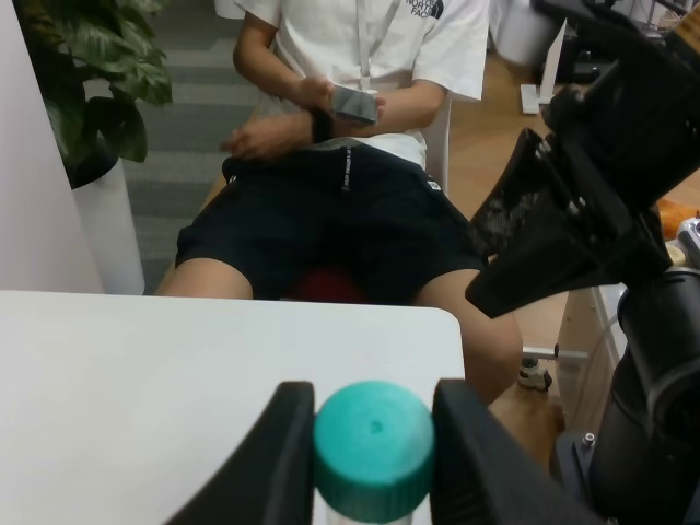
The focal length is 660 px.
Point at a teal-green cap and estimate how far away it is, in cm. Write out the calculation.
Pixel: (373, 429)
Opposite edges: (314, 452), (433, 452)
Size in the image = 433 - 314 = 119 px
True size: about 1.9 cm
Depth = focal length * true size / size in the image = 660 * 1.9 / 119 = 10.5 cm
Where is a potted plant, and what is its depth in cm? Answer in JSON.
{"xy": [81, 41], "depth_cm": 138.5}
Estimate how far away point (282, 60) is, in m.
1.40
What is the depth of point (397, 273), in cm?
108.3
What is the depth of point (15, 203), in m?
1.07
